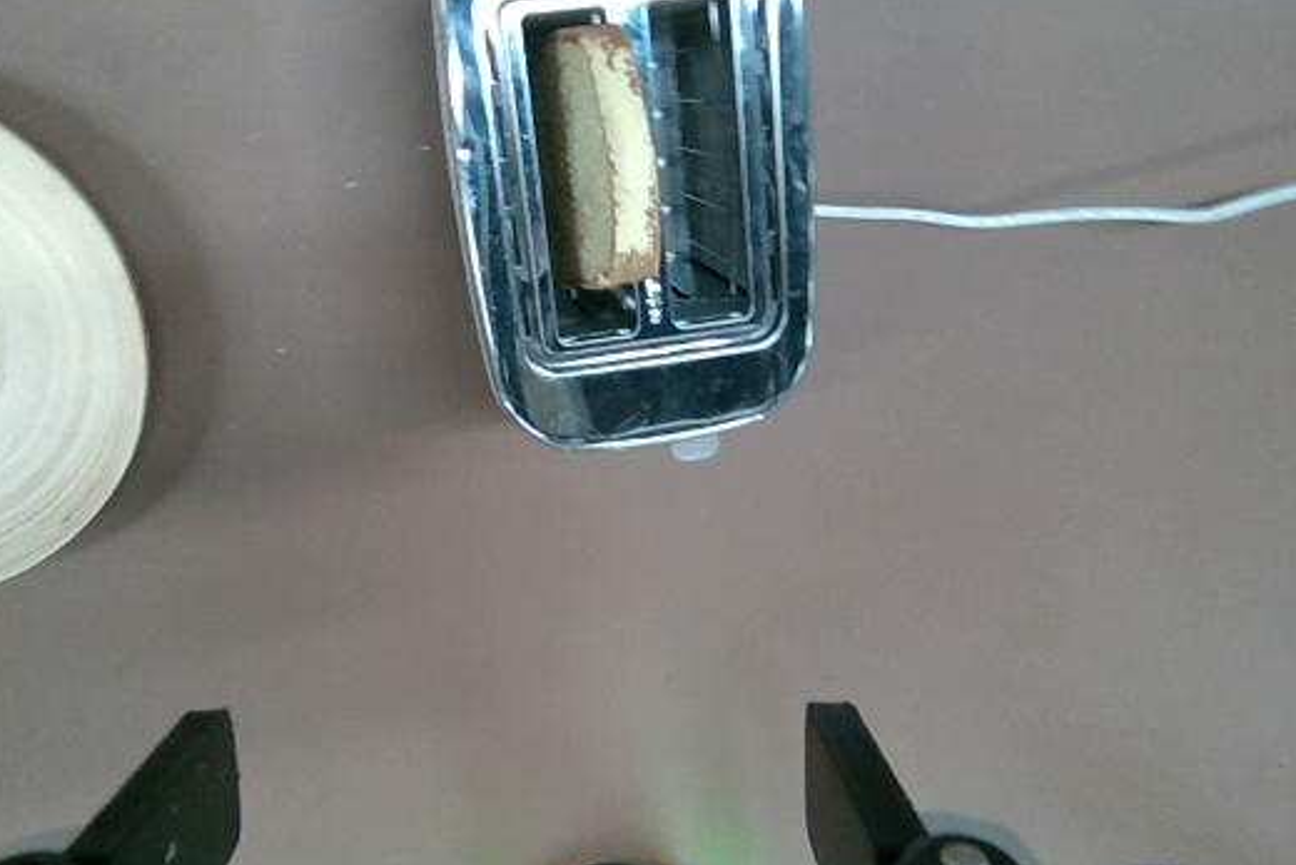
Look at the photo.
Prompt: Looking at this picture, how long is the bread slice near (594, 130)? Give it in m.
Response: about 0.104 m

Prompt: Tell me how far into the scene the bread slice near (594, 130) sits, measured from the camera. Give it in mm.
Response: about 372 mm

